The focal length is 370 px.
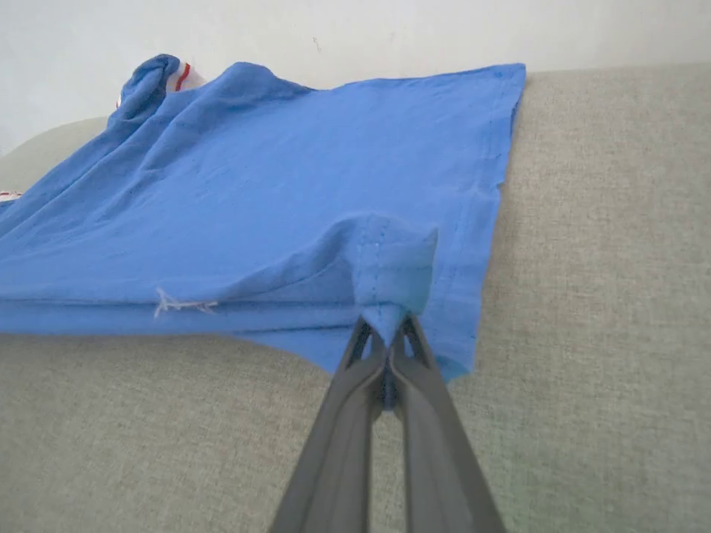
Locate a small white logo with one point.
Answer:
(176, 303)

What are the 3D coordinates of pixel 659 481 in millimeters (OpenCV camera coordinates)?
(99, 70, 107)

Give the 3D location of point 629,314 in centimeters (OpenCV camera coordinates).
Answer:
(11.3, 2.0, 14.0)

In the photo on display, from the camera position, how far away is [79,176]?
337 mm

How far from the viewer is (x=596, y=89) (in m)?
0.251

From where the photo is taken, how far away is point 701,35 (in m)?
0.331

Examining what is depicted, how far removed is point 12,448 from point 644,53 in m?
0.621

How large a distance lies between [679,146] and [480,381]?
18.7cm

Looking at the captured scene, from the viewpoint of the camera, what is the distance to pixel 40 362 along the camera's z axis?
224 mm

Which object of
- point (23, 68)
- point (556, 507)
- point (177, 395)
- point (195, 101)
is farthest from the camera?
point (23, 68)

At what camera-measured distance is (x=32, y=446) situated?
193 millimetres

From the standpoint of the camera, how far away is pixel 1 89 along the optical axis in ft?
2.699

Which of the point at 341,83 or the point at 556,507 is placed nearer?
the point at 556,507

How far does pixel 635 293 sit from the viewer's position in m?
0.144

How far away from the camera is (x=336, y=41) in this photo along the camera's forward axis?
1.592ft

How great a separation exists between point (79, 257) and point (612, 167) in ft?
1.090

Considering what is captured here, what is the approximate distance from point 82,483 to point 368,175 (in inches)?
8.51

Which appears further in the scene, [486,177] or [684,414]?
[486,177]
